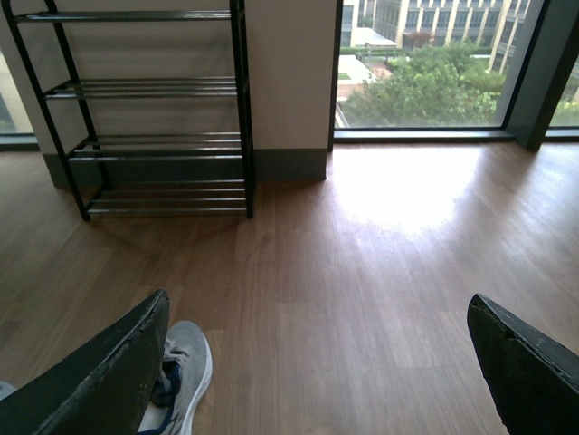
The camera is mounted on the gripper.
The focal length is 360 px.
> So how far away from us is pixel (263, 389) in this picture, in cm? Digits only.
61
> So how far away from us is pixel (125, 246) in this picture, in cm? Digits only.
93
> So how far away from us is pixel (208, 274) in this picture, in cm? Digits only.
85
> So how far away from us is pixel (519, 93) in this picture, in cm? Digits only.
155
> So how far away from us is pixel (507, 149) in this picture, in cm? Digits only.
154
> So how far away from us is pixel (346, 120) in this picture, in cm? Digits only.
166
